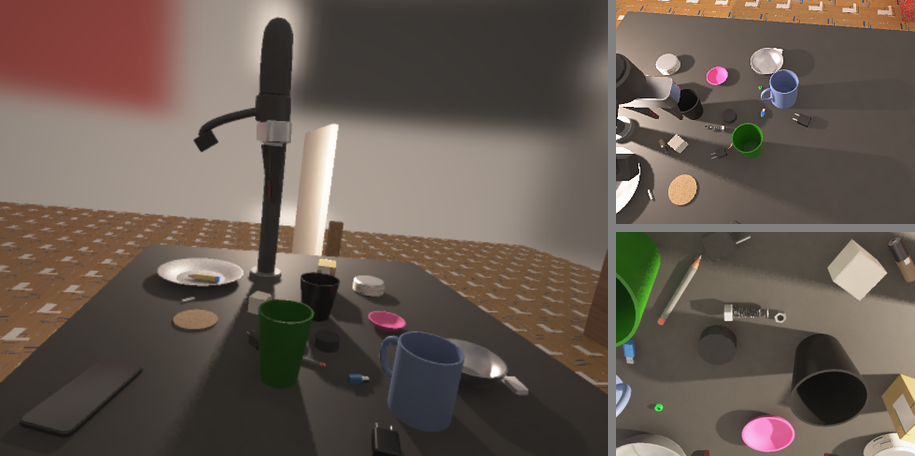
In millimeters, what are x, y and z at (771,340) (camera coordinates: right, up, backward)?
(8, 5, -413)

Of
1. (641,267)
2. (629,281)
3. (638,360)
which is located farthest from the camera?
(638,360)

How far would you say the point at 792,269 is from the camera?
359 millimetres

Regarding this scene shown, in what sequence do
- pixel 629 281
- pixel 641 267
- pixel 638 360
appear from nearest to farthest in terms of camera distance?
1. pixel 629 281
2. pixel 641 267
3. pixel 638 360

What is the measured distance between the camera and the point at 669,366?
1.433 feet

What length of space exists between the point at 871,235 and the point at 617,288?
273 mm

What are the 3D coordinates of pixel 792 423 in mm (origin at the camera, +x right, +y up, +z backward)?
(43, -126, -504)

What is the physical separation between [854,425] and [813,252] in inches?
11.50

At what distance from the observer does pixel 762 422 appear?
1.627ft

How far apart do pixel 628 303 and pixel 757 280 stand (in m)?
0.138

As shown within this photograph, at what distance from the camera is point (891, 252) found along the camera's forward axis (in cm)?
34.7

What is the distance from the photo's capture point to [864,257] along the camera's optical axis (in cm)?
31.1

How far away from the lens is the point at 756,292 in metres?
0.374

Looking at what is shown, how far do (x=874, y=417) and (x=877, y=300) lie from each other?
0.681ft

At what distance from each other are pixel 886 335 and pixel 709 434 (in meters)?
0.310

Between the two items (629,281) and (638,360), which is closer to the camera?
(629,281)

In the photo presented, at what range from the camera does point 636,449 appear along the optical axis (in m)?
0.532

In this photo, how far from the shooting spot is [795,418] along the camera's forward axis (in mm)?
497

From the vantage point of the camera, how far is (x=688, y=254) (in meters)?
0.349

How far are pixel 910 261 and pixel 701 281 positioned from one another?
9.02 inches

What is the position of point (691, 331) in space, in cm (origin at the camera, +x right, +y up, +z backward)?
(-9.3, 1.6, -40.5)

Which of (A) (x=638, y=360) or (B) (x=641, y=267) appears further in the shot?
(A) (x=638, y=360)
